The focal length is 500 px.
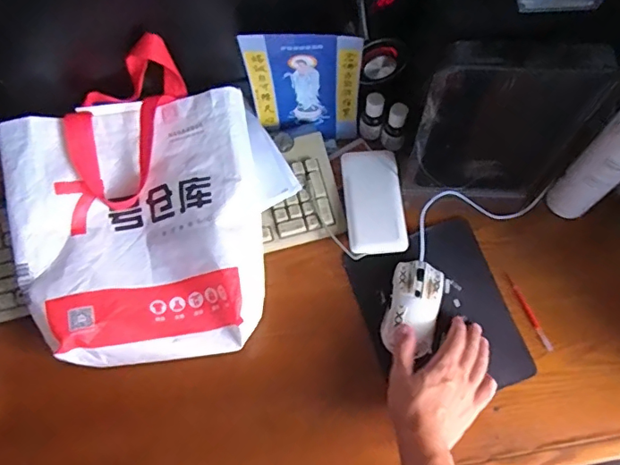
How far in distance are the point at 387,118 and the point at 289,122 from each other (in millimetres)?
138

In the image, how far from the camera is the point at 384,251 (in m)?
0.633

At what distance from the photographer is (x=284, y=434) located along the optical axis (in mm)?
582

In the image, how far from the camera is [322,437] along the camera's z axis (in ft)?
1.888

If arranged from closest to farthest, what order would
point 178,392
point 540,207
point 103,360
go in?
point 103,360, point 178,392, point 540,207

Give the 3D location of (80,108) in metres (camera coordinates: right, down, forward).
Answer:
(-0.279, -0.151, 0.613)

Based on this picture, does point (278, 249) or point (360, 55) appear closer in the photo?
point (360, 55)

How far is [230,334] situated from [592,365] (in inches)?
17.28

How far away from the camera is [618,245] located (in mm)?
654

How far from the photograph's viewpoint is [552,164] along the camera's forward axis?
637mm

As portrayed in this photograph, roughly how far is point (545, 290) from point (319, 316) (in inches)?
11.55

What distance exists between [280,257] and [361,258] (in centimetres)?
10.7

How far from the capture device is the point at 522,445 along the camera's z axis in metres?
0.570

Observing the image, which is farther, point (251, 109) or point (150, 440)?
point (251, 109)

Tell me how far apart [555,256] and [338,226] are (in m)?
0.291

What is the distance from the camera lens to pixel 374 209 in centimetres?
64.3

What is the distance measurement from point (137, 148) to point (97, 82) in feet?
0.592

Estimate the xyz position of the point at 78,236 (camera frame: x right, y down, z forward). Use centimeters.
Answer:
(-27.4, 0.5, 59.8)

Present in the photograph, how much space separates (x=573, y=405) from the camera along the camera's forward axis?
0.589 m

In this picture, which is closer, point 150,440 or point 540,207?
point 150,440

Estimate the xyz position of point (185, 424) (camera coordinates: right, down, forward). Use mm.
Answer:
(-149, 230, 604)

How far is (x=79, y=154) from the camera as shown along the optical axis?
0.610m

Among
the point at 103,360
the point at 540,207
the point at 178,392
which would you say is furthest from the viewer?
the point at 540,207
